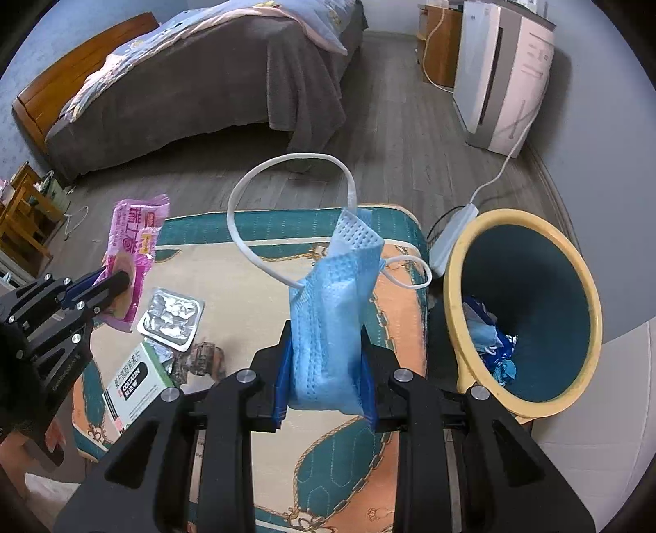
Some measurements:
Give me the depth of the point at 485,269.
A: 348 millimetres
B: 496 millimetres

A: 348 millimetres

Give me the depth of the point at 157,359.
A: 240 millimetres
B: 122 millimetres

A: 240 millimetres

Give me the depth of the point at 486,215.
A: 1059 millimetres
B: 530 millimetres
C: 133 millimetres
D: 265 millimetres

D: 265 millimetres

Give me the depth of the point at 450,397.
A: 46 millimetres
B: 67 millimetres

B: 67 millimetres

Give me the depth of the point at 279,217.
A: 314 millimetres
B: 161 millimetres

A: 314 millimetres

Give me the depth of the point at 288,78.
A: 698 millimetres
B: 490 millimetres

B: 490 millimetres

